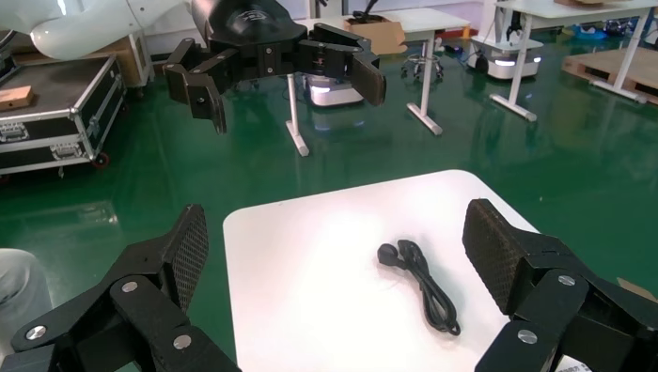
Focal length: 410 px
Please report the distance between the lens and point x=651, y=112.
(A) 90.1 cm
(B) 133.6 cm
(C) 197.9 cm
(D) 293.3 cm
D
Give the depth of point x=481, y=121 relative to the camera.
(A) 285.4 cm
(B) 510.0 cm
A
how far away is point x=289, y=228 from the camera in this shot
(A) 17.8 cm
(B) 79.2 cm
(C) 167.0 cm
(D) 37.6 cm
B
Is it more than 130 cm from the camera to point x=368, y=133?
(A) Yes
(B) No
A
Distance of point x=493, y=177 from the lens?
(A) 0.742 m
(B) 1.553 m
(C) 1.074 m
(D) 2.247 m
D
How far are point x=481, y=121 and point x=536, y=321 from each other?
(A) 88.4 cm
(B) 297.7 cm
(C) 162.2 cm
B
